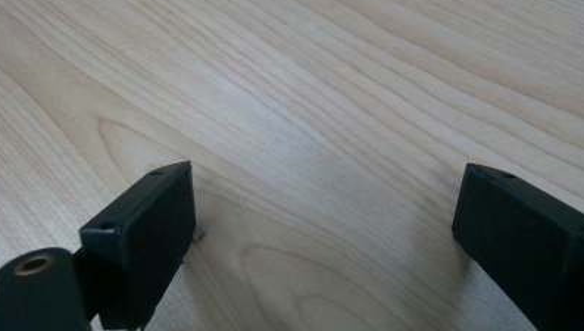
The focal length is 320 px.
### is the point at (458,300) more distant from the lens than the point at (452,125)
no

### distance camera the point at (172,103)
12.3 centimetres

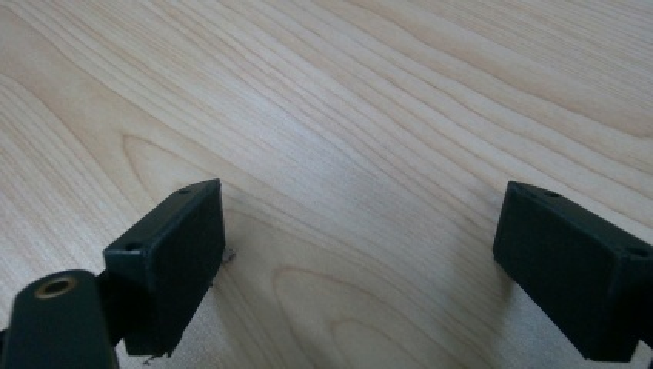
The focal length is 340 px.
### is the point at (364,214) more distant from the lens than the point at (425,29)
no

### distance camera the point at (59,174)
11.3 centimetres

